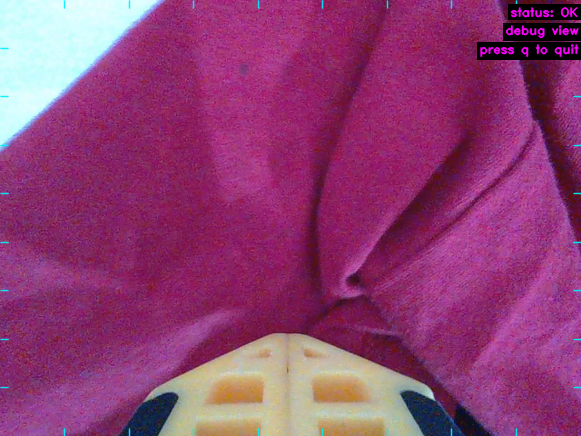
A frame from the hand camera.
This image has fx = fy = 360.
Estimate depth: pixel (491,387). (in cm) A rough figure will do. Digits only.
9
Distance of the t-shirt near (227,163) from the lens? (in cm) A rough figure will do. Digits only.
10
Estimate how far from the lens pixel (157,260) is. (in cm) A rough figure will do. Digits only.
9
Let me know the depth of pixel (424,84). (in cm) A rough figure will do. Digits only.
9
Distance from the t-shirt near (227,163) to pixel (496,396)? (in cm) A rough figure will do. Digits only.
9
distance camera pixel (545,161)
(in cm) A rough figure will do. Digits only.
9
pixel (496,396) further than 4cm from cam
yes
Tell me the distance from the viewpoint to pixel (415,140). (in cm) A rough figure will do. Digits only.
9
